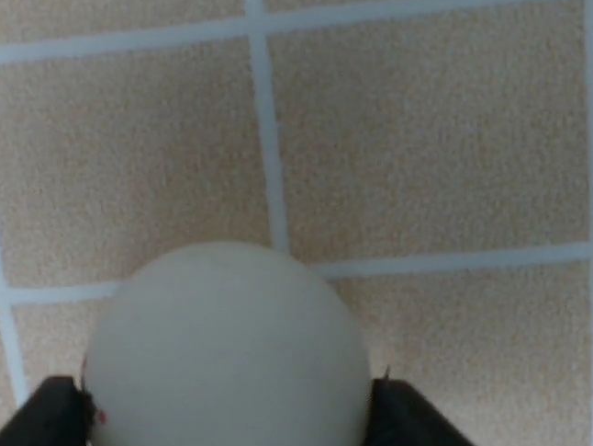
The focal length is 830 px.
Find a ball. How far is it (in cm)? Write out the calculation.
Pixel: (226, 372)
Edges: (85, 390), (370, 390)
Span in the image = 370 - 85 = 285 px
Physical span ≈ 3.7 cm
Depth = focal length * physical span / span in the image = 830 * 3.7 / 285 = 10.8 cm
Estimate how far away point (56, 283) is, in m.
0.137
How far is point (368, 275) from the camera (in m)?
0.132
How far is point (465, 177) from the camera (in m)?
0.126
